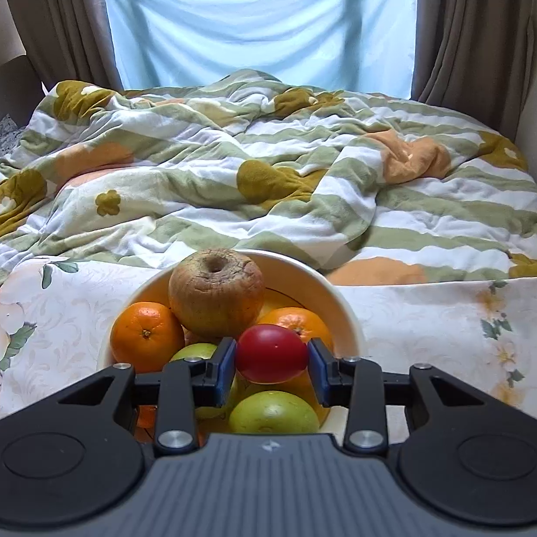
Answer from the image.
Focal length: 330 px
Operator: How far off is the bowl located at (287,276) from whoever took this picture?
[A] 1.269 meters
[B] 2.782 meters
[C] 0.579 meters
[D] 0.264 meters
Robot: D
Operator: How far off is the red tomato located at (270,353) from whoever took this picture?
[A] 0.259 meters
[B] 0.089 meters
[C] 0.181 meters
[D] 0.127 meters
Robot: D
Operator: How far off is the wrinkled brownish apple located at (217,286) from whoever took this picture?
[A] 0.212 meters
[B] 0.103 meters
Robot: A
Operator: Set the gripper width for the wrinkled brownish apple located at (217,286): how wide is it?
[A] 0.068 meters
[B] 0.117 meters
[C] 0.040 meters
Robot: A
